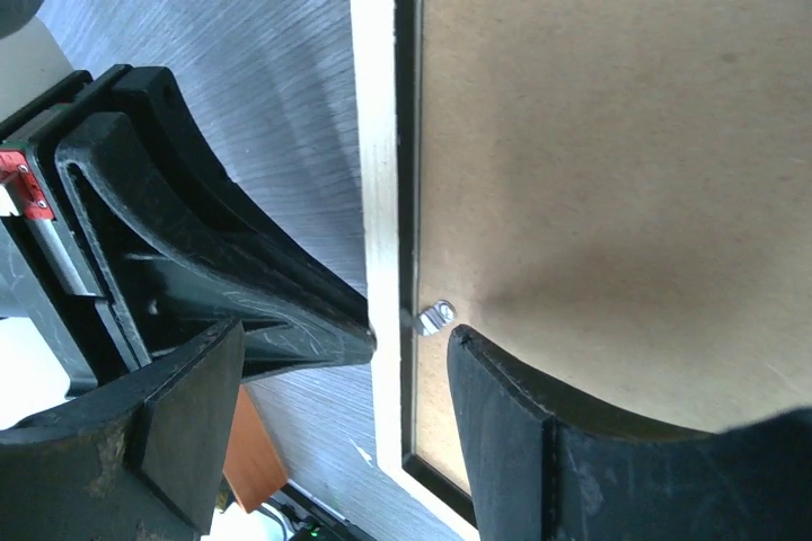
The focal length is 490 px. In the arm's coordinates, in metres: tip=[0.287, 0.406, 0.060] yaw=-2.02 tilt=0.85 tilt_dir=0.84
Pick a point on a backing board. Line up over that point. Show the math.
Backing board: pixel (616, 169)
Spot straight below the gripper: (414, 290)
Error right in the image ~ 0.047 m
Error up in the image ~ 0.061 m
Image right, in the arm's axes = (cos(yaw), sin(yaw)) = (cos(-2.02), sin(-2.02)) = (-0.434, -0.901)
Image up, in the arm's axes = (-sin(yaw), cos(yaw)) = (0.901, -0.434)
Move = error right * image right + error up * image up = 0.047 * (-0.434, -0.901) + 0.061 * (0.901, -0.434) = (0.035, -0.069) m
Target = tip + move = (0.287, 0.406) + (0.035, -0.069) = (0.322, 0.337) m
Distance to move = sqrt(0.035**2 + (-0.069)**2) = 0.077 m
Lined up before moving (within 0.02 m)? 0.077 >= 0.02, so no
